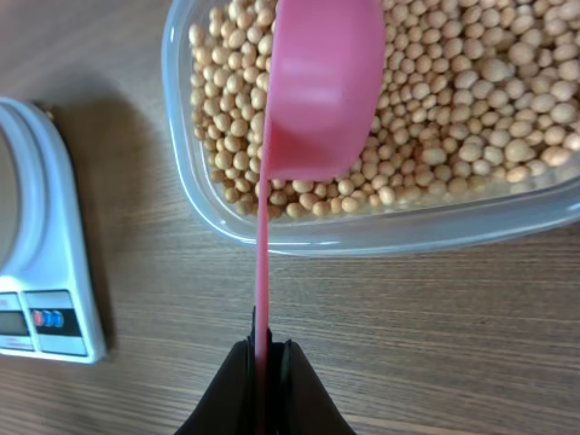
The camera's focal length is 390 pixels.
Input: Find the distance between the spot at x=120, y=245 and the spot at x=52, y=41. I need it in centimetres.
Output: 17.5 cm
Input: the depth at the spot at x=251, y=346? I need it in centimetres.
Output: 8.8 cm
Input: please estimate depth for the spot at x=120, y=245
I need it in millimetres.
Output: 284 mm
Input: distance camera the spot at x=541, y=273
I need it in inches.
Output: 6.7 in
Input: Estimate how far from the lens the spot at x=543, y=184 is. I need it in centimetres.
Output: 13.4 cm
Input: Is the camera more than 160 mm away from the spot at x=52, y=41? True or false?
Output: true
